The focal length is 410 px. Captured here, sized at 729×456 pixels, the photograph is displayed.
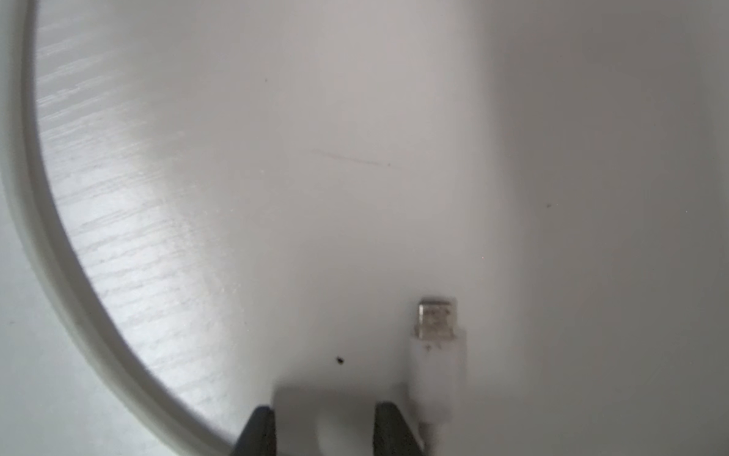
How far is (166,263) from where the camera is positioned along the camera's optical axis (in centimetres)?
9.3

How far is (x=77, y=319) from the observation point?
0.092 metres

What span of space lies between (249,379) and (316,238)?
36 mm

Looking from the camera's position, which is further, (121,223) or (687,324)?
(687,324)

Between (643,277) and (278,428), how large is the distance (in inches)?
3.72

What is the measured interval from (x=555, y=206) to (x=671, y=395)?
0.180 feet

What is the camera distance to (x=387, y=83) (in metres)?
0.092

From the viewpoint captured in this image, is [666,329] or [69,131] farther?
[666,329]

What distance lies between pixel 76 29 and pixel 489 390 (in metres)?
0.123

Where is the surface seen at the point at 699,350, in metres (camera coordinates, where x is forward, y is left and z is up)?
(0.112, -0.082, -0.027)

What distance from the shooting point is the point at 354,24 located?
0.290 feet

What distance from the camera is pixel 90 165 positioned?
0.086 metres

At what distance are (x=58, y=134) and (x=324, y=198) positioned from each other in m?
0.060

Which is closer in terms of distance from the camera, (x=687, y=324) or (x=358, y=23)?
(x=358, y=23)

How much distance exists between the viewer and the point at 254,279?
0.096m

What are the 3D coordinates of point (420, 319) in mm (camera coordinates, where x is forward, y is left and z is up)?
(102, -13, -20)

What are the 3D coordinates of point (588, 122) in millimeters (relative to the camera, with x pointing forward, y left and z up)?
(98, -51, 23)

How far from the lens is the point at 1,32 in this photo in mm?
79

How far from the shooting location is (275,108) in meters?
0.089

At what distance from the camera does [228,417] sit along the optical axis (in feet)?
0.333

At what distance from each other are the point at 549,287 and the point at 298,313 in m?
0.061
